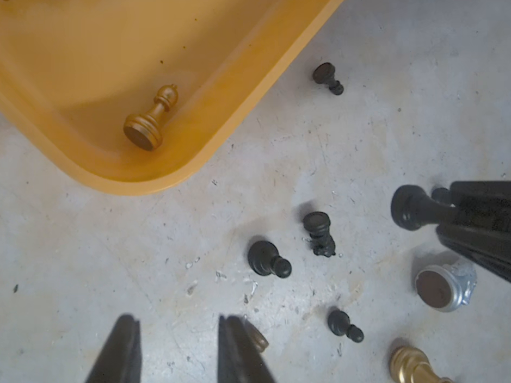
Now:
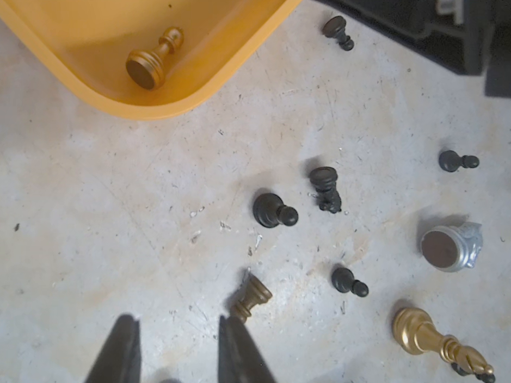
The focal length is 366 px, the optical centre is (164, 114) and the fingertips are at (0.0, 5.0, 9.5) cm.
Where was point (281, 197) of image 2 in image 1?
[275, 244]
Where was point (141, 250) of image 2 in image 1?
[139, 304]
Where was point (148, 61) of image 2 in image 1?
[144, 126]
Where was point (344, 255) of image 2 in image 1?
[340, 298]
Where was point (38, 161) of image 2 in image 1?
[35, 221]
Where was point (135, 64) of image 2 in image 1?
[131, 129]
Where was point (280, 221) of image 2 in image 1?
[274, 272]
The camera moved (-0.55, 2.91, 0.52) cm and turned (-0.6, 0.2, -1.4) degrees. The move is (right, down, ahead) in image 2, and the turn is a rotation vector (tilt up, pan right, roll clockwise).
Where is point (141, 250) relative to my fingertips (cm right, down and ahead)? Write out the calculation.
Match in image 1: (139, 304)
Lens distortion: small, but non-square pixels can throw off triangulation
Depth by eye ≈ 21.7 cm
Right of the camera ≈ -1.3 cm
Down from the camera ≈ 7.5 cm
Offset = (right, down, depth) - fingertips = (-1.3, 7.5, 21.7) - (0.0, 5.0, 9.5) = (-1.3, 2.5, 12.2) cm
Between the fingers? no
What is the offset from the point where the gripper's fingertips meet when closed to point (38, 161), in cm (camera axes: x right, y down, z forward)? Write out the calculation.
Match in image 1: (35, 221)
Lens distortion: small, but non-square pixels can throw off triangulation
Depth by eye ≈ 20.6 cm
Right of the camera = (x - centre x) × depth / focal length = (38 - 164) × 20.6 / 366 = -7.1 cm
Down from the camera = (y - centre y) × depth / focal length = (161 - 114) × 20.6 / 366 = 2.6 cm
Offset = (right, down, depth) - fingertips = (-7.1, 2.6, 20.6) - (0.0, 5.0, 9.5) = (-7.1, -2.4, 11.1) cm
Between the fingers? no
